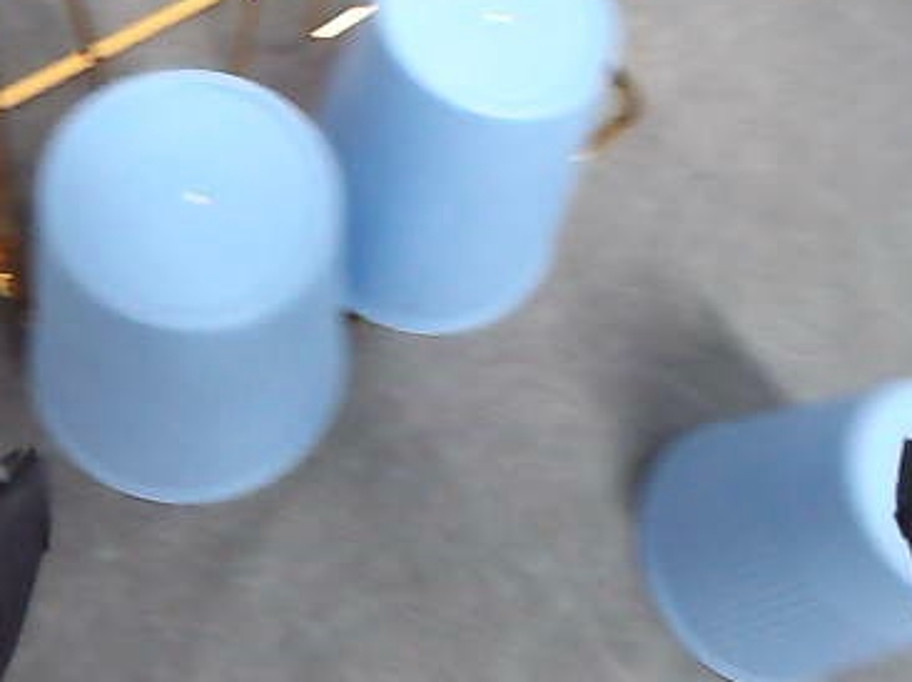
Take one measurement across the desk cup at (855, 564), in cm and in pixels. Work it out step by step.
Actual span ≈ 6.8 cm
Opposite edges: (819, 400), (876, 658)
Apparent span = √((876 - 819)² + (658 - 400)²) = 264 px
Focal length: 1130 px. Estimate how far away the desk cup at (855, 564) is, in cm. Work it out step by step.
Depth = focal length · actual span / apparent span = 1130 · 6.8 / 264 = 29.1 cm
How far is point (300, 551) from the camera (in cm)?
34.5
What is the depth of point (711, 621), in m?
0.343
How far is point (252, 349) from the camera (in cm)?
22.8
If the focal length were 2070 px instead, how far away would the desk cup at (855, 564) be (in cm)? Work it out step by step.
Depth = focal length · actual span / apparent span = 2070 · 6.8 / 264 = 53.3 cm
